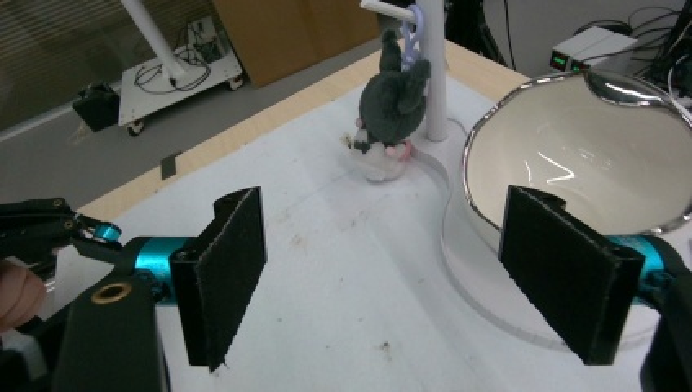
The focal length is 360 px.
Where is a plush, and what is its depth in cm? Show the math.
Position in the image: (392, 97)
Edge pixels: (362, 98), (422, 119)
Apparent size = sqrt((422 - 362)^2 + (119 - 98)^2) = 64 px
Real size: about 5.5 cm
Depth = focal length * real size / apparent size = 360 * 5.5 / 64 = 30.9 cm
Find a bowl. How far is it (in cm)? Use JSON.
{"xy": [583, 138], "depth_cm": 25.5}
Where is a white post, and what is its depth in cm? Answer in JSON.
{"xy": [152, 30], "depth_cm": 175.7}
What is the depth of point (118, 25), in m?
2.049
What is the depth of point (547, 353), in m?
0.227
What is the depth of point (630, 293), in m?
0.066
